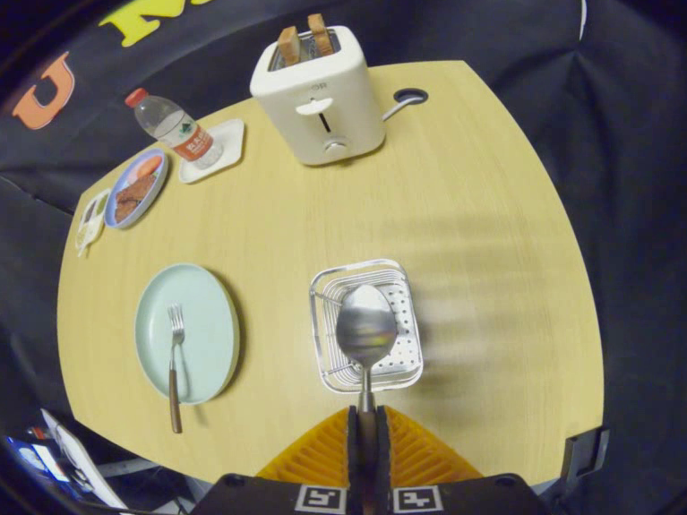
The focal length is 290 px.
I wonder if the point at (202, 199) is further away from the camera than the point at (482, 146). Answer yes or no.

Yes.

depth check: the point at (294, 251) vs the point at (466, 290), which is farther

The more distant is the point at (294, 251).

What is the distance between the point at (488, 166) and the point at (202, 199), measured point to point?

Around 435 millimetres.

For this image, determine the depth of the point at (232, 189).

The camera is 421 millimetres from the point at (232, 189).

